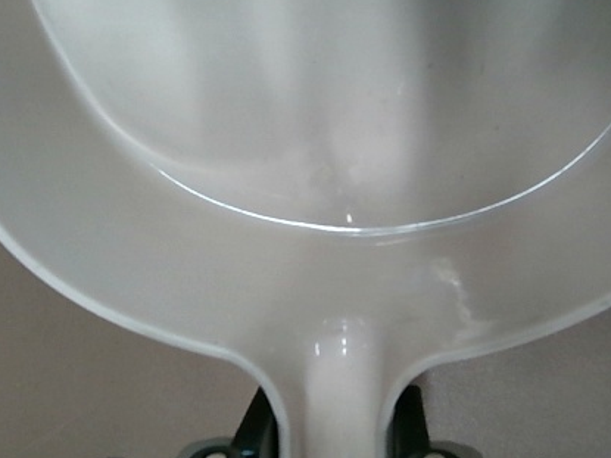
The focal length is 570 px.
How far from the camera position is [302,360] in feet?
0.505

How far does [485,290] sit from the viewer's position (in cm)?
16.2

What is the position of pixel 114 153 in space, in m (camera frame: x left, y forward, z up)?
(0.061, 0.192, 0.024)

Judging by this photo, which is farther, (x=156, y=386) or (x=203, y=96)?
(x=156, y=386)

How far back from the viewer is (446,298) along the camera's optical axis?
0.165m

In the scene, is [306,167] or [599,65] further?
[306,167]

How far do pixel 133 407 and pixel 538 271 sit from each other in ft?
0.556

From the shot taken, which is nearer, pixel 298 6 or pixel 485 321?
pixel 485 321

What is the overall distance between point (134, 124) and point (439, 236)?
10.7cm

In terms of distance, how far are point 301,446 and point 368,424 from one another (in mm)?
18

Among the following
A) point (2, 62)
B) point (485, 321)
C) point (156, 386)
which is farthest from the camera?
point (156, 386)

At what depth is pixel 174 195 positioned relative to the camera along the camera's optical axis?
19.4 centimetres

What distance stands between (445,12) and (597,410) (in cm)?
14.9

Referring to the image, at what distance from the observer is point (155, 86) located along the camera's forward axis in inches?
7.57

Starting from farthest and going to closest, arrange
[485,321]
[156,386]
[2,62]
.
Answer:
1. [156,386]
2. [2,62]
3. [485,321]

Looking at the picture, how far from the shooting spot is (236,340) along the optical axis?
0.155m

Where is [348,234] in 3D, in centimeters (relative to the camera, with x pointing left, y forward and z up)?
(-1.5, 19.3, -0.2)

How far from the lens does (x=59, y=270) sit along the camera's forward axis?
15.6 cm

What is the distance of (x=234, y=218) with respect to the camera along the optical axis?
0.639 ft

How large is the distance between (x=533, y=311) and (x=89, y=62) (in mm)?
158

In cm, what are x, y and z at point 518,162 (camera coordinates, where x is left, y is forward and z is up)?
(-6.9, 17.7, 2.1)

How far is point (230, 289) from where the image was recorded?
0.560 feet

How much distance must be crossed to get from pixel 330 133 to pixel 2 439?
19.8 cm
